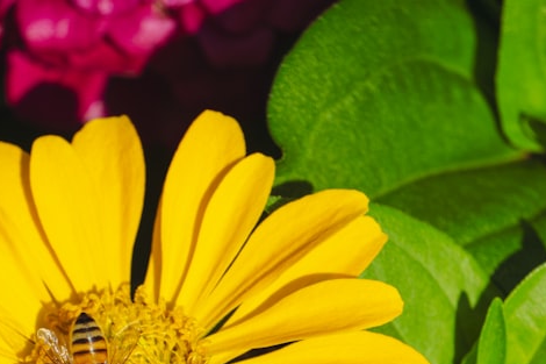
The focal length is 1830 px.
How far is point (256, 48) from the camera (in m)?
0.283
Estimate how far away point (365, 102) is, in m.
0.262
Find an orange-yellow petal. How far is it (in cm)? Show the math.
Position in the image: (308, 315)
Endpoints: (208, 343), (396, 292)
Apparent size = √((396 - 208)² + (343 - 292)²) = 195 px
Physical size ≈ 2.5 cm
Depth = focal length × physical size / apparent size = 1830 × 2.5 / 195 = 23.5 cm
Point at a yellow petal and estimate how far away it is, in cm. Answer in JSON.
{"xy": [336, 359], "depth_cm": 23.2}
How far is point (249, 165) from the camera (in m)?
0.233
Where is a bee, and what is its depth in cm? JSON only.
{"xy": [86, 363], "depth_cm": 24.8}
